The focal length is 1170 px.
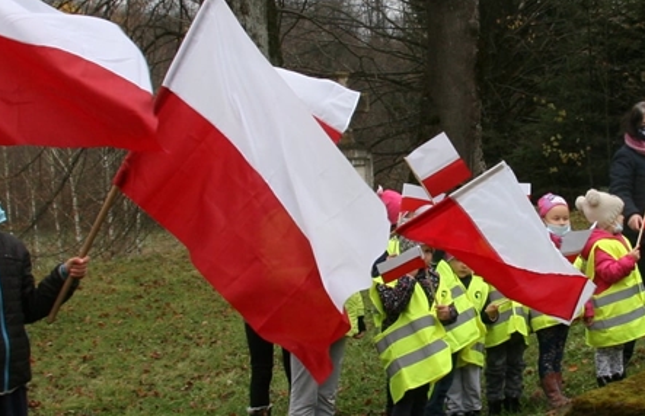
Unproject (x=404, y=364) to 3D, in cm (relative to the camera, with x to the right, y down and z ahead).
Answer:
(50, 96, 715)

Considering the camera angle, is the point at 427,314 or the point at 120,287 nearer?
the point at 427,314

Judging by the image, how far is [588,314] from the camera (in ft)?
26.8

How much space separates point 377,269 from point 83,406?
3.39 m

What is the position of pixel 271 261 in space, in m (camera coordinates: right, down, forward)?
(-0.23, 0.24, 5.34)

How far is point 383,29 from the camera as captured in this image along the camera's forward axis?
1005 inches

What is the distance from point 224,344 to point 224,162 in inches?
264

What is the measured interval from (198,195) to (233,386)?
15.9ft

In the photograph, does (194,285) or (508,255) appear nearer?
(508,255)

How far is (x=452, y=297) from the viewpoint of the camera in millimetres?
7494

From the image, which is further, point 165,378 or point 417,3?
point 417,3

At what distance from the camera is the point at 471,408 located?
315 inches

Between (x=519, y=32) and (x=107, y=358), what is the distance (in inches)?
599

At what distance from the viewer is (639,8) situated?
25458mm

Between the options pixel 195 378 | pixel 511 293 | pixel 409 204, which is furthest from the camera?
pixel 195 378

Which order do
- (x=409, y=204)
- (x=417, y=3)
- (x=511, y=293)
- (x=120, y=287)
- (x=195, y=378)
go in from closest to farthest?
1. (x=511, y=293)
2. (x=409, y=204)
3. (x=195, y=378)
4. (x=120, y=287)
5. (x=417, y=3)

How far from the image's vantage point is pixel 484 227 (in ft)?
22.3

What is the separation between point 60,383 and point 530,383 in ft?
13.1

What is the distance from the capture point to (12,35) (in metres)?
5.05

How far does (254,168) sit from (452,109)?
8140 millimetres

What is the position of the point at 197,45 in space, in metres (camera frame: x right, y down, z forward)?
(-0.57, -0.74, 5.30)

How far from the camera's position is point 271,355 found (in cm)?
726

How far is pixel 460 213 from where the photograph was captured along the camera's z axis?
6813 millimetres
